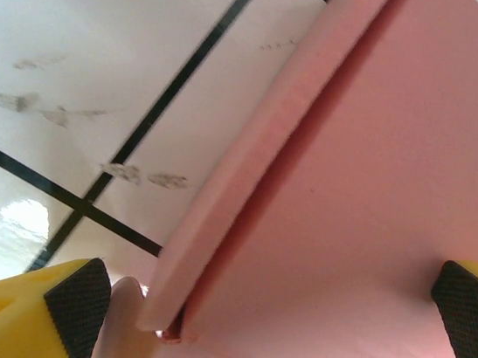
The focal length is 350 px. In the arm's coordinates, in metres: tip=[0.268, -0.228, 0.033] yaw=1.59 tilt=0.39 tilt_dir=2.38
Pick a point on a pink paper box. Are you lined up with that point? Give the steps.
Pink paper box: at (391, 157)
Where the gripper would land: (273, 276)
Gap right in the image ≈ 0.025 m
Gap up in the image ≈ 0.035 m
Image right, in the arm's axes = (cos(yaw), sin(yaw)) = (cos(1.59), sin(1.59)) = (-0.019, 1.000)
Image up, in the arm's axes = (-sin(yaw), cos(yaw)) = (-1.000, -0.019)
Move = gap right × image right + gap up × image up = 0.025 × (-0.019, 1.000) + 0.035 × (-1.000, -0.019) = (-0.035, 0.024) m
New position = tip + move = (0.268, -0.228) + (-0.035, 0.024) = (0.233, -0.204) m
Distance to move = √((-0.035)² + 0.024²) = 0.042 m
Lined up (within 0.02 m)? 0.042 ≥ 0.02, so no
